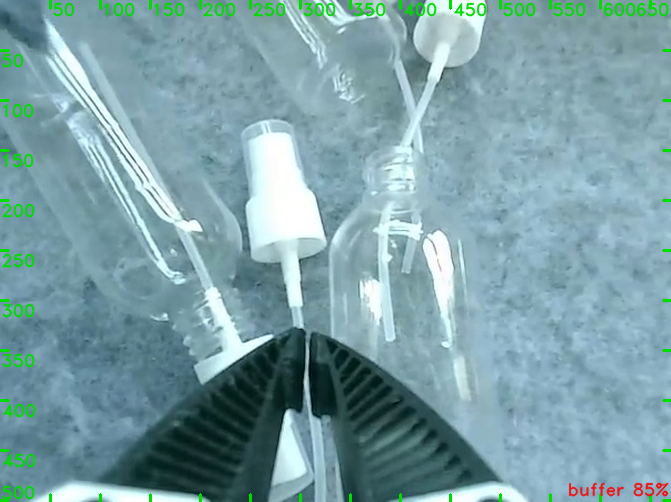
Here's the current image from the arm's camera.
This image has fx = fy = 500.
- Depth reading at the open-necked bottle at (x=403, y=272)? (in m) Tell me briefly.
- The depth is 0.155 m.
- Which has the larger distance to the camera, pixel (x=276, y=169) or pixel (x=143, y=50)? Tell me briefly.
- Pixel (x=143, y=50).
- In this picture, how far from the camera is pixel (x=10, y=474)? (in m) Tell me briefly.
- Estimated at 0.140 m.
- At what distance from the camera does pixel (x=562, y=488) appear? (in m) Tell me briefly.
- I'd say 0.141 m.
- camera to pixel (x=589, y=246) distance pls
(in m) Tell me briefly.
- Somewhere near 0.163 m.
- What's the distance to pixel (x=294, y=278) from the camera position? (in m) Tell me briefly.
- It's about 0.148 m away.
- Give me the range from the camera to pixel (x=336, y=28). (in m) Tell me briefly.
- Its depth is about 0.184 m.
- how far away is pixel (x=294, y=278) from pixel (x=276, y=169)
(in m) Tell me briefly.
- That's roughly 0.034 m.
